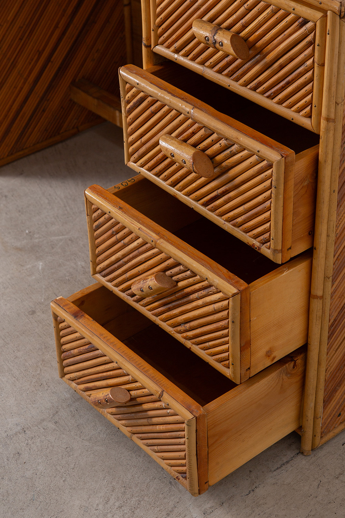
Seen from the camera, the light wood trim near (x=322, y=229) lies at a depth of 149.7 centimeters.
